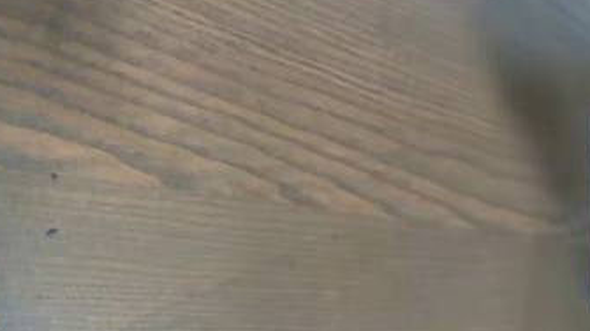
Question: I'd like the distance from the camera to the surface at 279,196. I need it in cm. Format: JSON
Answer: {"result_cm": 35.2}

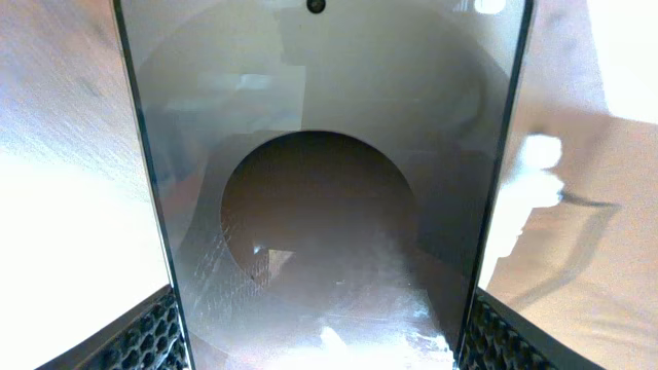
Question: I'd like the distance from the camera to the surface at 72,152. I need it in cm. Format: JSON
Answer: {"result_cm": 17.2}

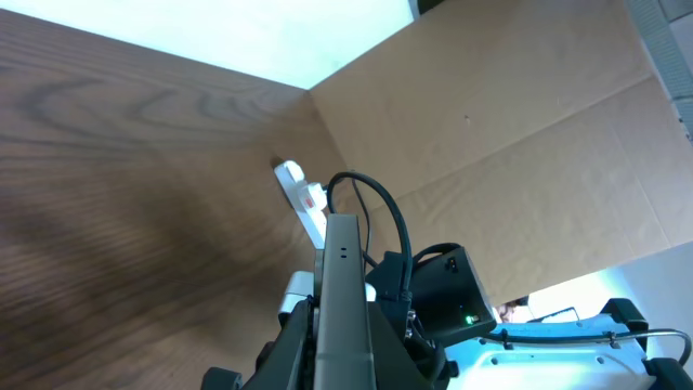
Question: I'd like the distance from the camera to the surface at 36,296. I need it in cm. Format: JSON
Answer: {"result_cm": 25.0}

